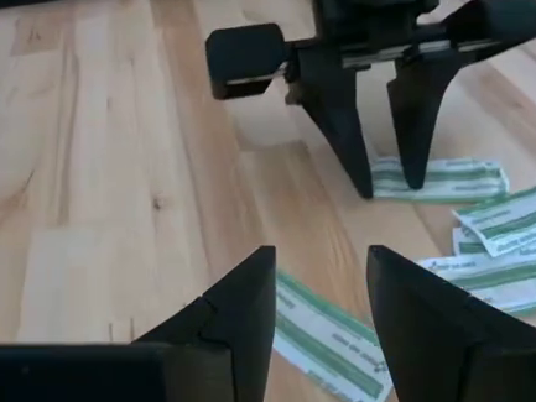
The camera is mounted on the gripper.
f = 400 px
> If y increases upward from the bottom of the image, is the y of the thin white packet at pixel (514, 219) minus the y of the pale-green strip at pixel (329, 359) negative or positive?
positive
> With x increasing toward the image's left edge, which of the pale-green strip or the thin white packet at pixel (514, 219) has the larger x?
the pale-green strip
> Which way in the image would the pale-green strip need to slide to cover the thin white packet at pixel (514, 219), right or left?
right
